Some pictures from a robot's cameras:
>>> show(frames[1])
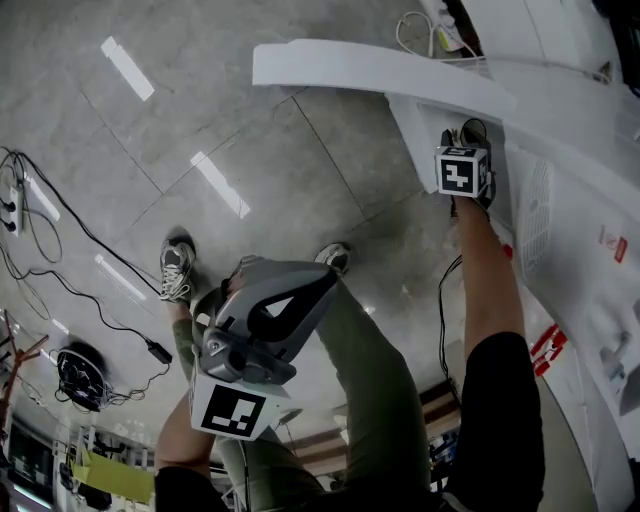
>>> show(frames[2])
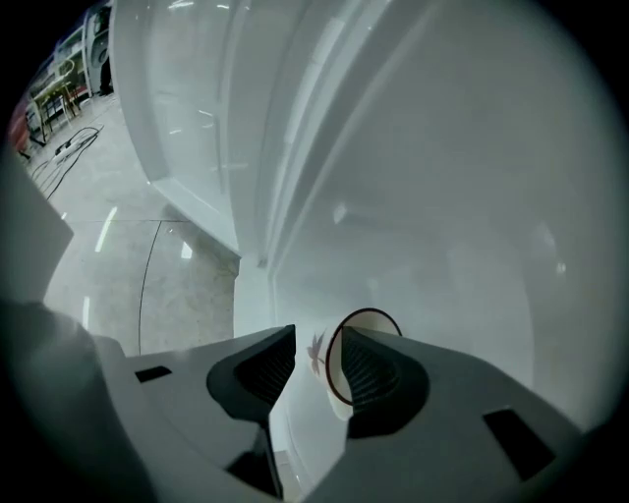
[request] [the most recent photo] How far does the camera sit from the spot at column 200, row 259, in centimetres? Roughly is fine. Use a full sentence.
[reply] The spot at column 200, row 259 appears at a camera distance of 22 cm.
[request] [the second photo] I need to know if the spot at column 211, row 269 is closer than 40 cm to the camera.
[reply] Yes.
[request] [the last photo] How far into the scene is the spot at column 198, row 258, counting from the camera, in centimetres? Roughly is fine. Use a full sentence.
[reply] The camera depth at the spot at column 198, row 258 is 22 cm.
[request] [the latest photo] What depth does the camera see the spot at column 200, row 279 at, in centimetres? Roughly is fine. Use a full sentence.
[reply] The spot at column 200, row 279 is at a depth of 21 cm.
